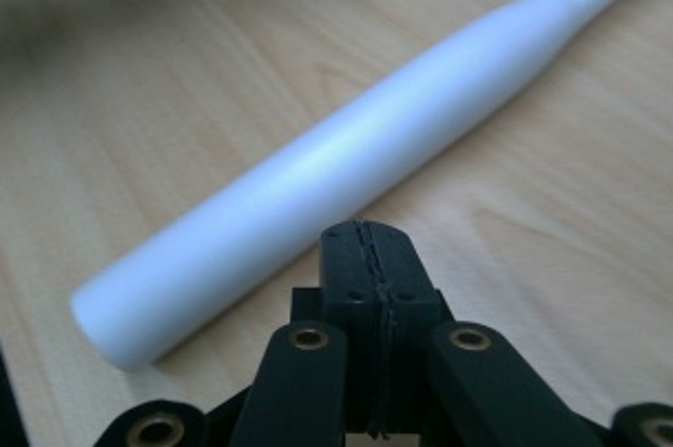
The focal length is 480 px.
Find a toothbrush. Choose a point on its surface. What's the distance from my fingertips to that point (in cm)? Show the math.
Where the fingertips would meet: at (358, 257), depth ≈ 11.2 cm
Toothbrush: at (339, 164), depth ≈ 12.1 cm
Forward = object depth - fingertip depth = 12.1 - 11.2 = 0.9 cm
Right of the fingertips ≈ -0.4 cm
Down from the fingertips ≈ -2.3 cm
Straight-line distance = √(forward² + right² + down²) = √(0.9² + (-0.4)² + (-2.3)²) = 2.5 cm
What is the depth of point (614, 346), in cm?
10.5
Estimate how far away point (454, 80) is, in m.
0.123
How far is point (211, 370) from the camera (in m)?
0.120
